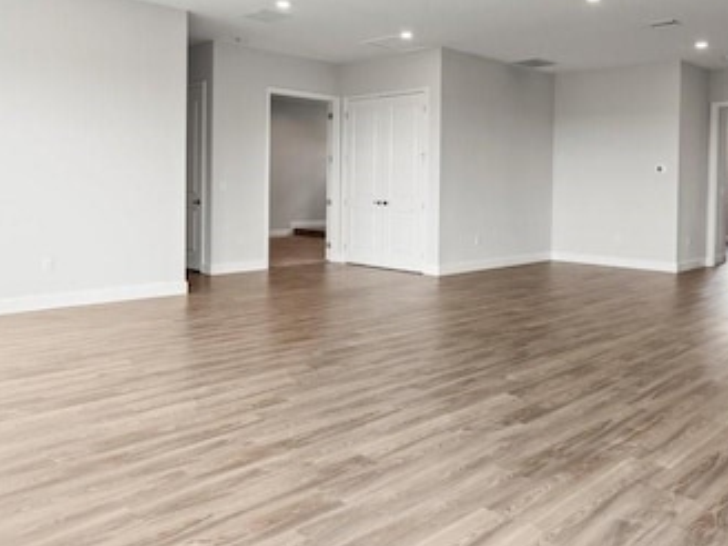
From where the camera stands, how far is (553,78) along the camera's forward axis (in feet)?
33.9

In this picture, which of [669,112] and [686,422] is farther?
[669,112]

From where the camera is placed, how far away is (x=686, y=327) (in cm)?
576

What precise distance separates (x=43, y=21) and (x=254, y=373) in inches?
154

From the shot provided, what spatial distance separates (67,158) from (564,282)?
5681 mm

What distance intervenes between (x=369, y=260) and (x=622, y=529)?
7.27m

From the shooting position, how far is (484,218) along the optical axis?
30.7ft

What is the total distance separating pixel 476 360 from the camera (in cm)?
467

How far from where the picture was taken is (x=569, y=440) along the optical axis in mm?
3270

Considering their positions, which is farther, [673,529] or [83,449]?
[83,449]

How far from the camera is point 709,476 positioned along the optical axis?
2894 millimetres

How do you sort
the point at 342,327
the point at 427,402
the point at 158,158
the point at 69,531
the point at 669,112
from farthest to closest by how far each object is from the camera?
the point at 669,112 > the point at 158,158 > the point at 342,327 > the point at 427,402 > the point at 69,531

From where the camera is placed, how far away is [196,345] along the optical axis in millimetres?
5018

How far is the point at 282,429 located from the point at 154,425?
0.64 metres

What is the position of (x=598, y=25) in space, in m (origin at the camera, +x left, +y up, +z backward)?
(-2.54, 2.70, -7.04)

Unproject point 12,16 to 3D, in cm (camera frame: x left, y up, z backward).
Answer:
(304, 223, -565)

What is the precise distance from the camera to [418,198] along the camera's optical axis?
8.83 m

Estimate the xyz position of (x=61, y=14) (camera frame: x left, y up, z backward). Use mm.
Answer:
(2760, 2368, -5945)

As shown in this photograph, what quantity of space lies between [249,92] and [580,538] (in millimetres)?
7284

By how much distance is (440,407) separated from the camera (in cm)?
372

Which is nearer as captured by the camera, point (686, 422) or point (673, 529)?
point (673, 529)

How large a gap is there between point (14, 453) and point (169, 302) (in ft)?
11.8

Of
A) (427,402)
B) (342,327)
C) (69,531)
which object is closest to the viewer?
(69,531)
